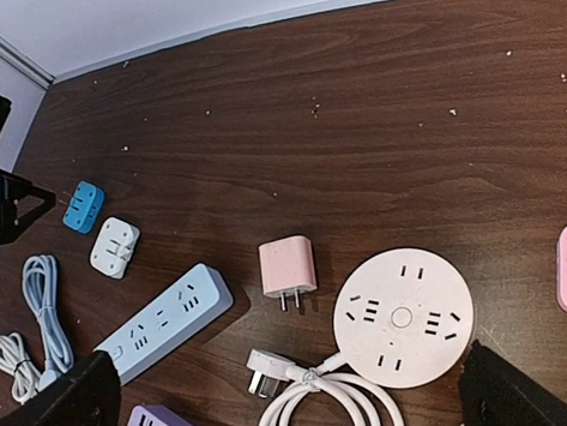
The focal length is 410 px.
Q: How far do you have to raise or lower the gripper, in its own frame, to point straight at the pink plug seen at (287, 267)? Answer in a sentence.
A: The TCP, moving up or down in the end effector's frame to center on the pink plug seen at (287, 267), needs to go 11.7 cm down.
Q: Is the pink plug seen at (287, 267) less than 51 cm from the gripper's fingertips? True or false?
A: True
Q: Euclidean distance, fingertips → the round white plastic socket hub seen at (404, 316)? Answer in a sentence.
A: From the fingertips, the distance to the round white plastic socket hub seen at (404, 316) comes to 19.4 cm.
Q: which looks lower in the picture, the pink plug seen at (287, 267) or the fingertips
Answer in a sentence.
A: The fingertips are lower in the picture.
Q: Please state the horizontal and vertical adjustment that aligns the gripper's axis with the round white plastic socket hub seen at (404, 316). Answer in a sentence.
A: Aligning the claw with the round white plastic socket hub seen at (404, 316) in gripper coordinates takes 8.1 cm to the right and 11.4 cm down.
